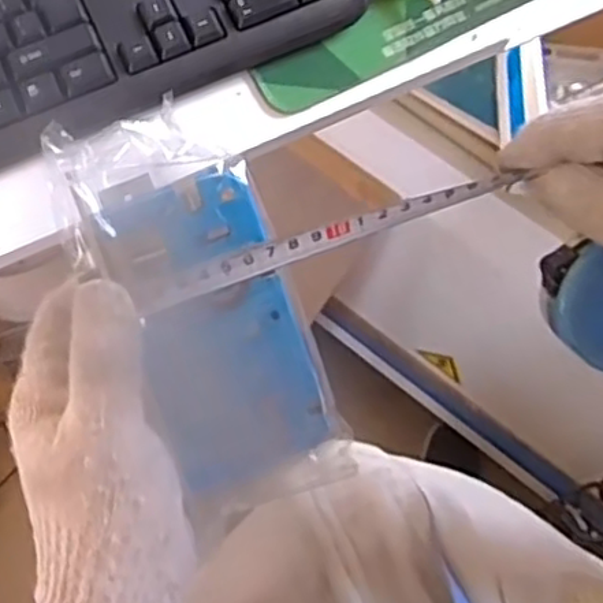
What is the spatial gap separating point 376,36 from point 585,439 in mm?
959

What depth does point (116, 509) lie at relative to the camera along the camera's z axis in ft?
0.985

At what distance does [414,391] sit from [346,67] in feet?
3.395

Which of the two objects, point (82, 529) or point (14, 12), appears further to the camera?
point (14, 12)

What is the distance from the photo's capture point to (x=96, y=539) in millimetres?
301

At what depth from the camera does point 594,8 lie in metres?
0.455

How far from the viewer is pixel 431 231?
3.699 feet

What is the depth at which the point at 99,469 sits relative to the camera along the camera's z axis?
298 mm

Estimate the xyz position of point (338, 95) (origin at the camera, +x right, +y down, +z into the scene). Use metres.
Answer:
(0.019, -0.113, 0.420)

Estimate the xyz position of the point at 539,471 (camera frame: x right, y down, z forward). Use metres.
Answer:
(0.370, 0.264, 1.373)

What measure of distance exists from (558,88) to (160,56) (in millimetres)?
539

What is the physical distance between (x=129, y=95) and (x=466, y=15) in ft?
0.649

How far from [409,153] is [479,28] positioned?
1.549 ft

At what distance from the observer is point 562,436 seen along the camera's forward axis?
1.284m

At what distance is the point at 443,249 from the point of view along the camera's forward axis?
3.741 feet

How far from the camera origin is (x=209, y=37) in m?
0.406

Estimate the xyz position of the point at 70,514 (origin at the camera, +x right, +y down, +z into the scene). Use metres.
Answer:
(-0.090, 0.082, 0.301)

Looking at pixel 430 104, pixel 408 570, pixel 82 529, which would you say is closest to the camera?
pixel 82 529

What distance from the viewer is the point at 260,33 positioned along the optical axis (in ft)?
1.350

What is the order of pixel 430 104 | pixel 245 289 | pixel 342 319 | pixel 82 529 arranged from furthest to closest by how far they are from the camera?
pixel 342 319
pixel 430 104
pixel 245 289
pixel 82 529

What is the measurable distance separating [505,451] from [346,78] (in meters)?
1.059

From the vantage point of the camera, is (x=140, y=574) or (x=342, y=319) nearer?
(x=140, y=574)
